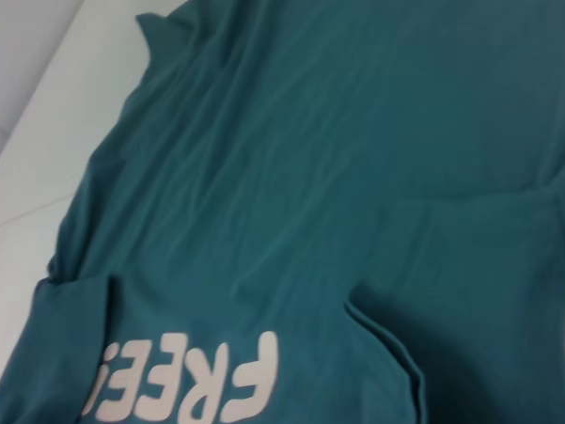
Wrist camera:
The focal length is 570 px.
Please identify which of point column 20, row 117 and the shirt seen at column 333, row 173 is nearest the camera.
The shirt seen at column 333, row 173.
I'd like to know which is nearer the camera: point column 376, row 288 or point column 245, row 51.
Point column 376, row 288.
Give me the depth of point column 22, row 98. I need it in inches.
38.9 inches.
